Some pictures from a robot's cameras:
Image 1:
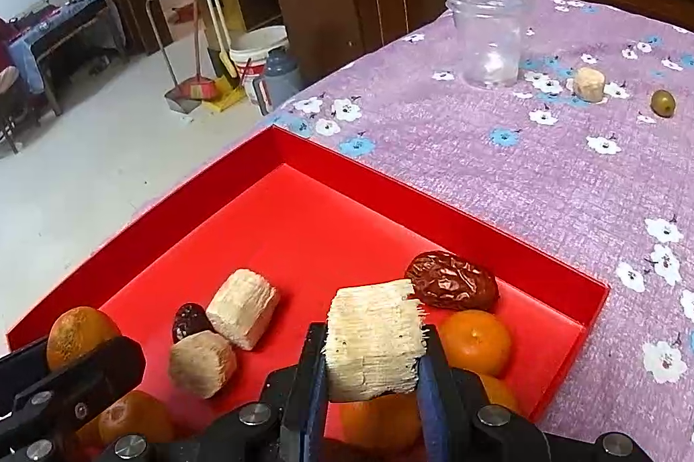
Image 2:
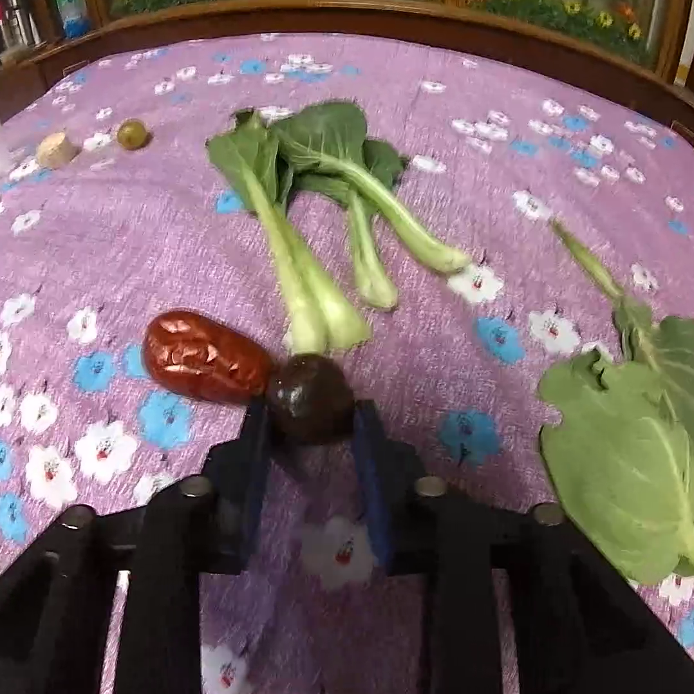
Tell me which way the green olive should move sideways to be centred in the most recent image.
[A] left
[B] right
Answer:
B
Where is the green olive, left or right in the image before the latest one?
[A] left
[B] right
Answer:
B
